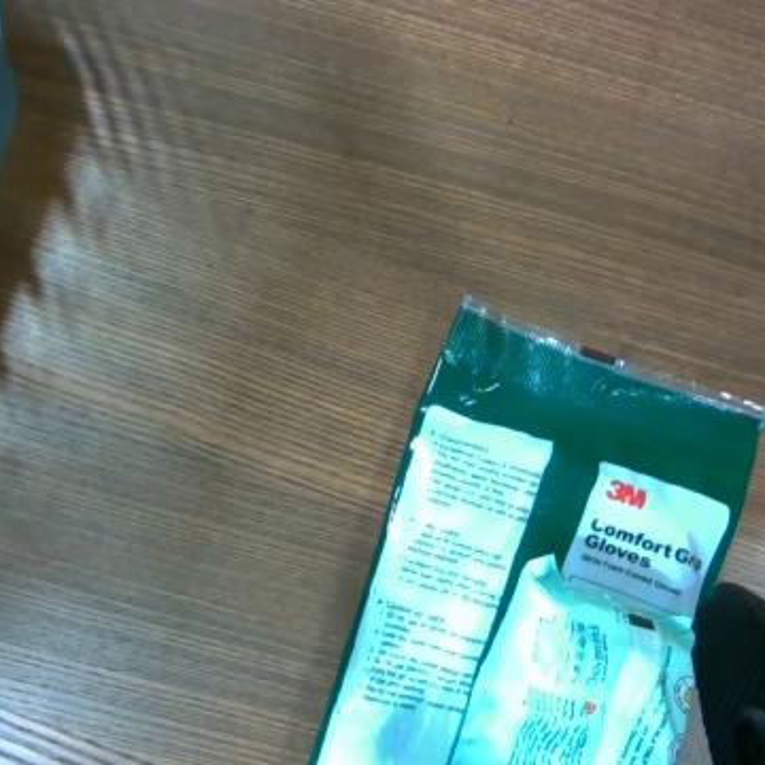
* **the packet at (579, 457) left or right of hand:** right
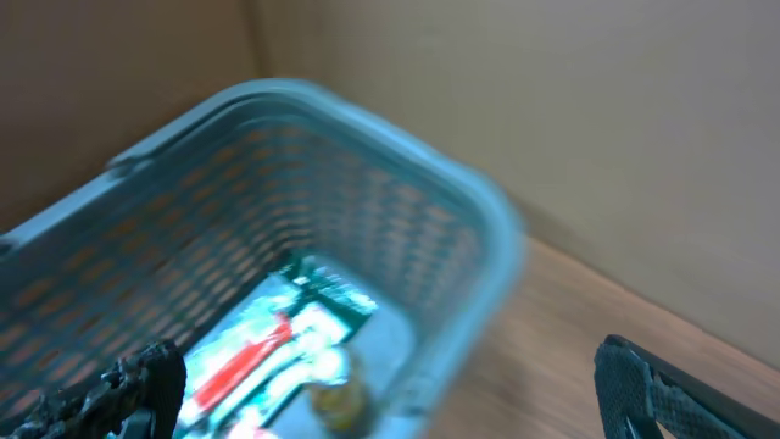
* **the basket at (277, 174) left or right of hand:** left
